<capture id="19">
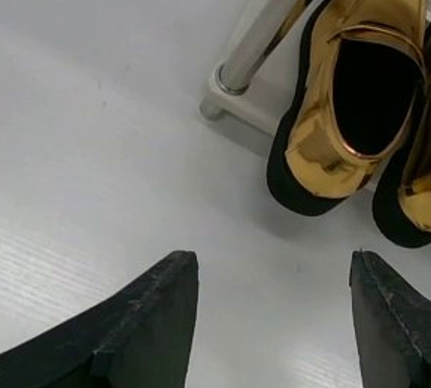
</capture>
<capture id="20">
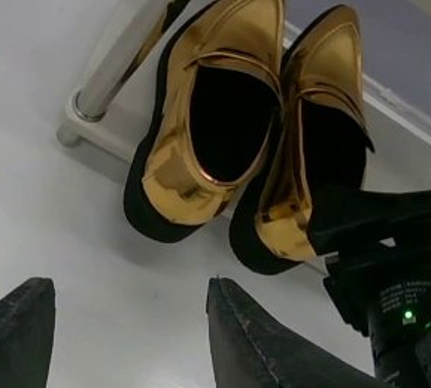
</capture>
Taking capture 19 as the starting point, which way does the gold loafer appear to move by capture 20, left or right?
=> Left.
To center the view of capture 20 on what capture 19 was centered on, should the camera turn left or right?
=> Left.
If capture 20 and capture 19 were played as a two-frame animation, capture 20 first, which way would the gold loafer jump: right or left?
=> Right.
